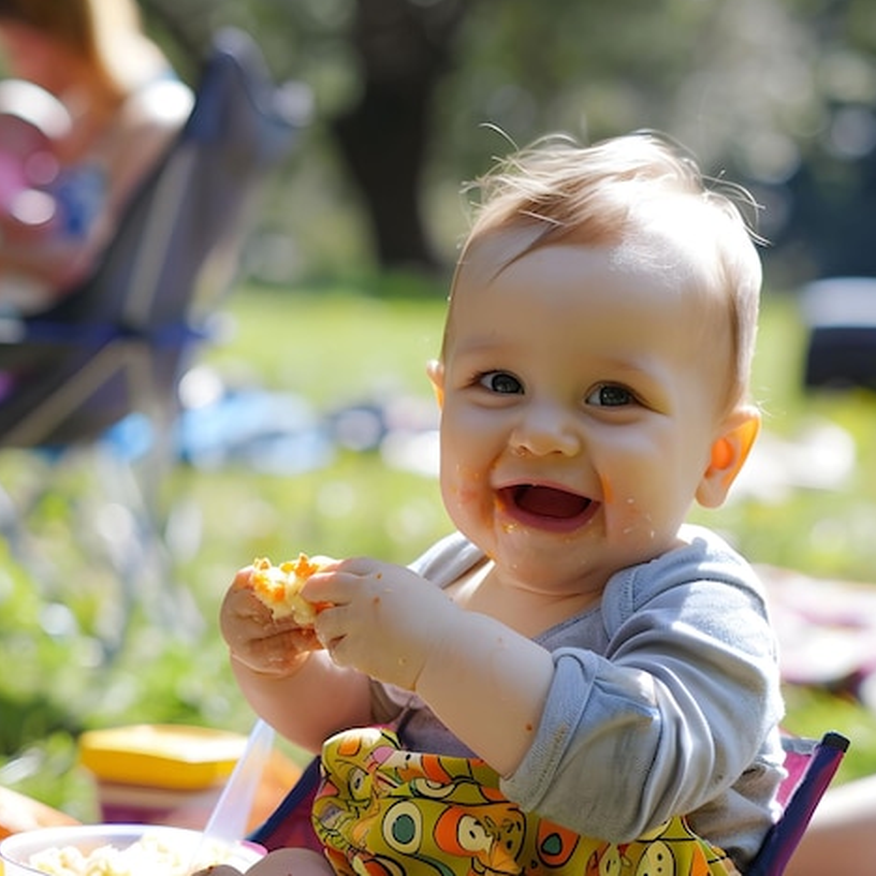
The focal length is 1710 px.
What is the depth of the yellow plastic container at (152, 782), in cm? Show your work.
Opposite edges: (79, 742), (241, 754)
Actual size ≈ 23.1 cm
Apparent size = sqrt((241 - 79)^2 + (754 - 742)^2) = 162 px
Distance = focal length * actual size / apparent size = 1710 * 23.1 / 162 = 243.8 cm
